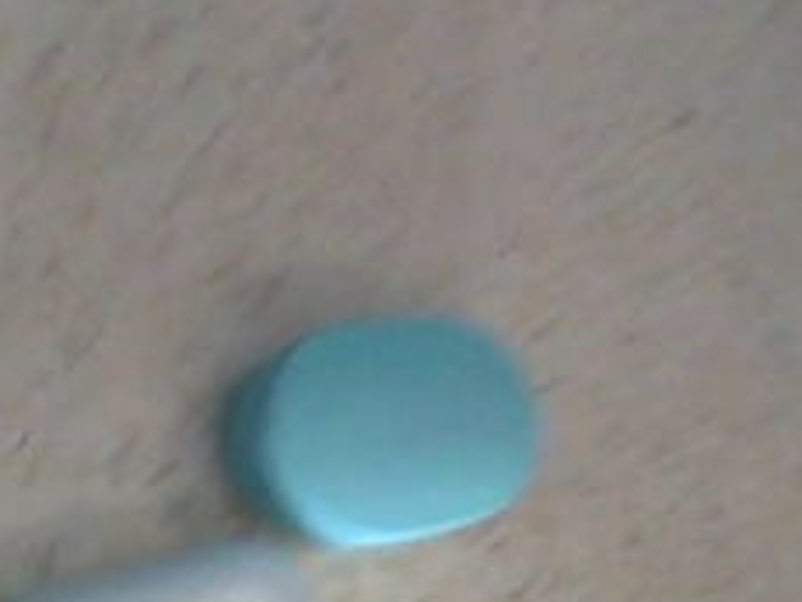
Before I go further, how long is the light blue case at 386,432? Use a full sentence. Physically, the light blue case at 386,432 is about 6.1 centimetres in length.
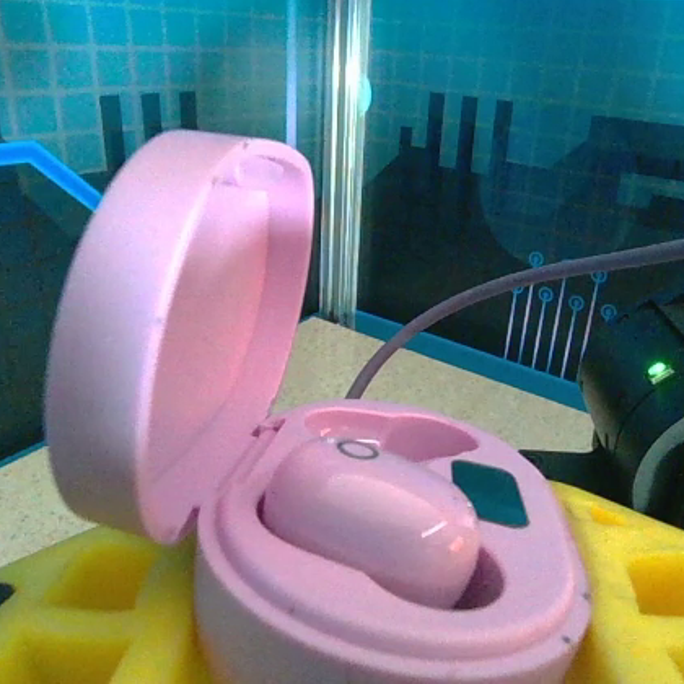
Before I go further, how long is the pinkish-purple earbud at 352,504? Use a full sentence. Physically, the pinkish-purple earbud at 352,504 is about 2.0 centimetres in length.
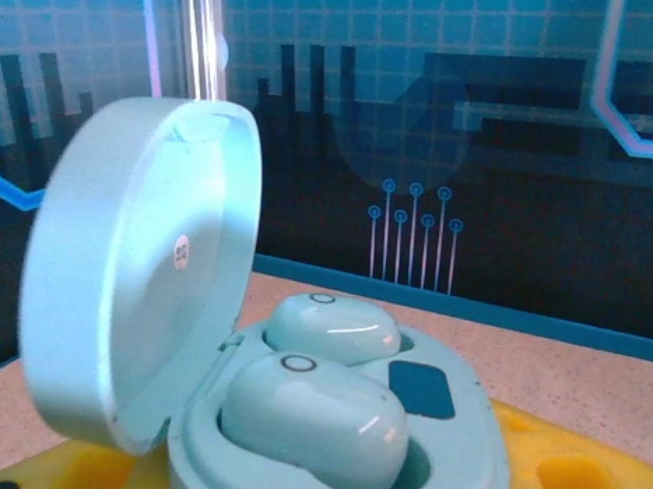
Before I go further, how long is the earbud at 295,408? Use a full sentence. Physically, the earbud at 295,408 is about 2.0 centimetres in length.
